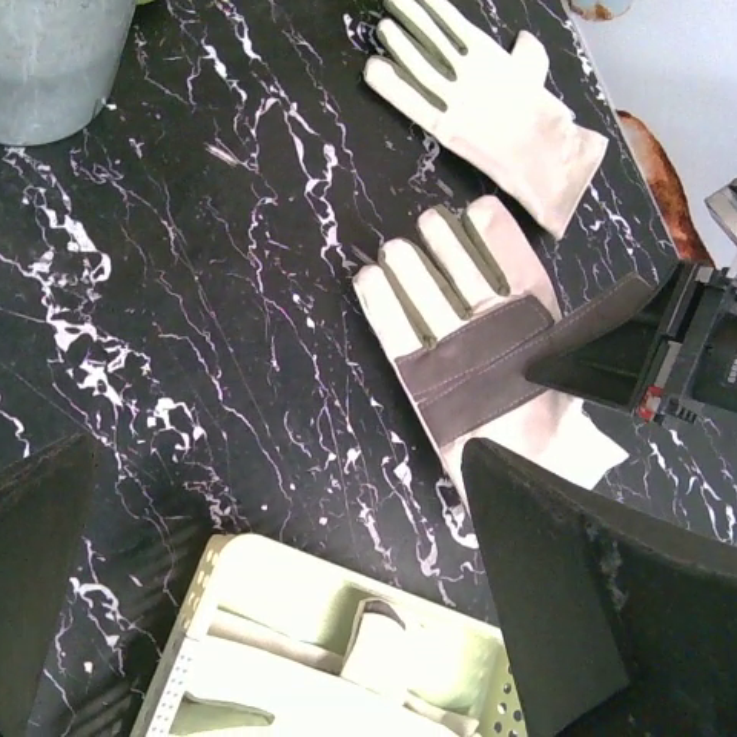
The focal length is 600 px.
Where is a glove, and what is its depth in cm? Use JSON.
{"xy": [461, 318], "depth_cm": 46.7}
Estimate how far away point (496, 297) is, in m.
0.464
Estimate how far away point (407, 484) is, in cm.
48.9
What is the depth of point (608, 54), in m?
0.690
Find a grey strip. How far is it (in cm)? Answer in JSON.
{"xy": [464, 383], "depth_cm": 46.1}
